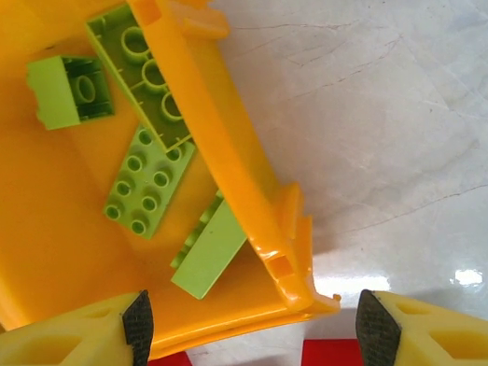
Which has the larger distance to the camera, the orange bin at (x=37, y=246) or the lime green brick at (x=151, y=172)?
lime green brick
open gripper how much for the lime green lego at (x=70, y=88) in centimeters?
3.4
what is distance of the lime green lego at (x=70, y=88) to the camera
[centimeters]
16.6
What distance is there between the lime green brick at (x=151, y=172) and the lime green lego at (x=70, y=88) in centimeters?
5.5
